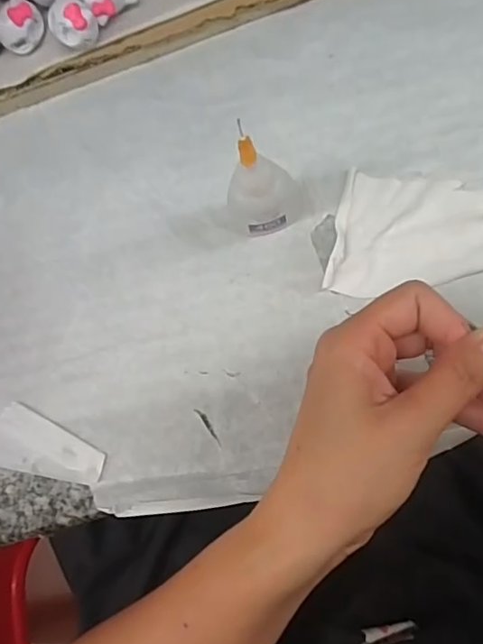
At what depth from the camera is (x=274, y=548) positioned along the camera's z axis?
185 mm

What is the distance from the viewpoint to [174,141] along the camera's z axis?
29.3cm

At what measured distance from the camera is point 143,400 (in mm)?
280

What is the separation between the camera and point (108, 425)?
285mm

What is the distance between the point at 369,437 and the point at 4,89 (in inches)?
10.70

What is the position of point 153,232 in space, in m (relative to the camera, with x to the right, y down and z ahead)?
(-0.048, -0.048, 0.286)

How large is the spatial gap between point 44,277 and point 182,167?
98 millimetres

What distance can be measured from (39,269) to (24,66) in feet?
0.367

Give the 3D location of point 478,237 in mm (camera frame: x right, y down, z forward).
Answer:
(115, -41, 257)

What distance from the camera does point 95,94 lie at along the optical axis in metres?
0.301

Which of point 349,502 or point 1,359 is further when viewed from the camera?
point 1,359

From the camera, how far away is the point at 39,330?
0.965ft

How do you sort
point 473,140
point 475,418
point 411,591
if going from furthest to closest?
1. point 411,591
2. point 473,140
3. point 475,418

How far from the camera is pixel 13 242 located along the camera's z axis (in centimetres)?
30.0

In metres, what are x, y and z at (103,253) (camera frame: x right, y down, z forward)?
(-0.076, -0.038, 0.293)

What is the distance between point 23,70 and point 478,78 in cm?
24.2

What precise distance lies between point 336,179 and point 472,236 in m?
0.073

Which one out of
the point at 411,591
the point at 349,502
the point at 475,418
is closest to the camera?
the point at 349,502

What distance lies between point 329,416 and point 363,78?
0.610ft

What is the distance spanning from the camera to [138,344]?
0.933 feet

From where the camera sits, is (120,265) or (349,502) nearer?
(349,502)

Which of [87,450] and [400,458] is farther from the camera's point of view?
[87,450]

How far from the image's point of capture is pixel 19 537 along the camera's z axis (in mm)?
288
